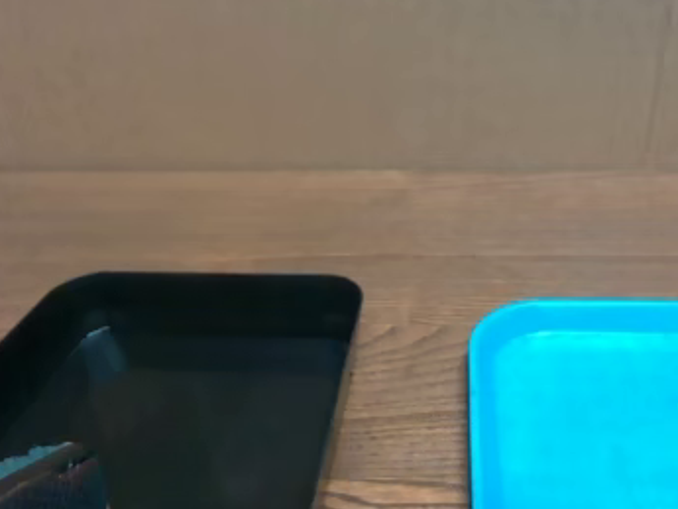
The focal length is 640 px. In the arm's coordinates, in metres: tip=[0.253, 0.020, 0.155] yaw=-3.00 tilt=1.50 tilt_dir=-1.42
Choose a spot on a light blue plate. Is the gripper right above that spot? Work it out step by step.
Light blue plate: at (629, 390)
Going straight down, the gripper lands: below the picture
Gap right in the picture ≈ 0.113 m
Gap up in the picture ≈ 0.199 m
Picture right, in the arm's axes = (cos(yaw), sin(yaw)) = (cos(-3.00), sin(-3.00)) = (-0.990, -0.141)
Picture up, in the arm's axes = (-sin(yaw), cos(yaw)) = (0.141, -0.990)
Move = gap right * picture right + gap up * picture up = 0.113 * (-0.990, -0.141) + 0.199 * (0.141, -0.990) = (-0.084, -0.213) m
Goal = tip + move = (0.253, 0.020) + (-0.084, -0.213) = (0.169, -0.193) m
Distance to move = sqrt((-0.084)^2 + (-0.213)^2) = 0.229 m
Lined up (within 0.02 m)? 0.229 >= 0.02, so no
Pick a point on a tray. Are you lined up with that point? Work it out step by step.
Tray: at (169, 368)
Going straight down, the gripper lands: below the picture
Gap right in the picture ≈ -0.146 m
Gap up in the picture ≈ 0.221 m
Picture right, in the arm's axes = (cos(yaw), sin(yaw)) = (cos(-3.00), sin(-3.00)) = (-0.990, -0.141)
Picture up, in the arm's axes = (-sin(yaw), cos(yaw)) = (0.141, -0.990)
Move = gap right * picture right + gap up * picture up = -0.146 * (-0.990, -0.141) + 0.221 * (0.141, -0.990) = (0.176, -0.198) m
Goal = tip + move = (0.253, 0.020) + (0.176, -0.198) = (0.429, -0.178) m
Distance to move = sqrt(0.176^2 + (-0.198)^2) = 0.265 m
Lined up (within 0.02 m)? 0.265 >= 0.02, so no
